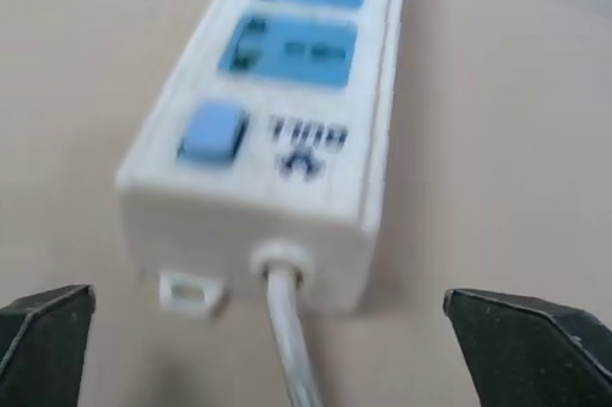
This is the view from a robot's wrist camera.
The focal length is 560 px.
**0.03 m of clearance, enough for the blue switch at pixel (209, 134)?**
Yes

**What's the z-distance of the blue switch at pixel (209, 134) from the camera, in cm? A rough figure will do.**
12 cm

